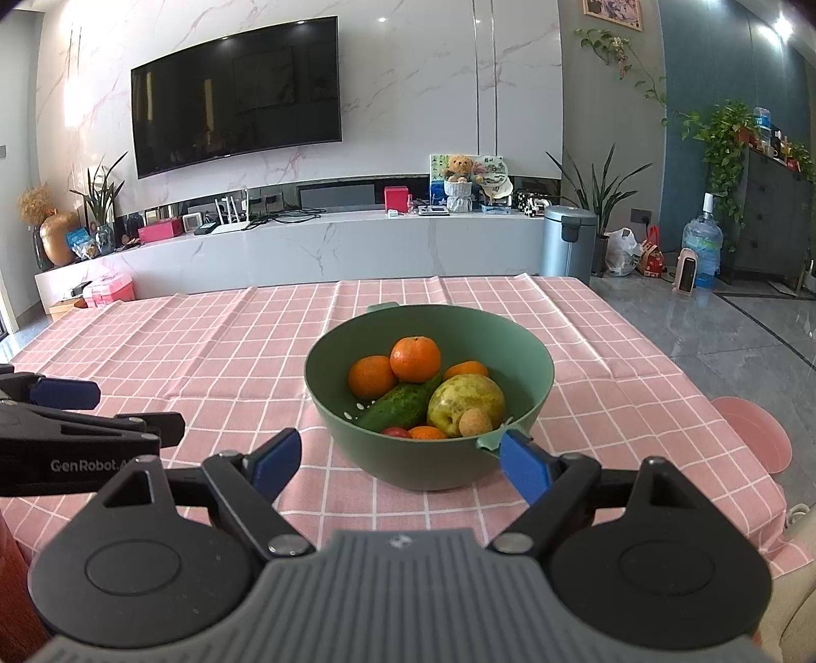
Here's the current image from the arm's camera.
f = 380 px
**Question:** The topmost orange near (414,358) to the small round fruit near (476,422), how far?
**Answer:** 82 mm

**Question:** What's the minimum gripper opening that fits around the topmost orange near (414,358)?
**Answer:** 43 mm

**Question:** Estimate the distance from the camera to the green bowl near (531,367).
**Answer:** 315 mm

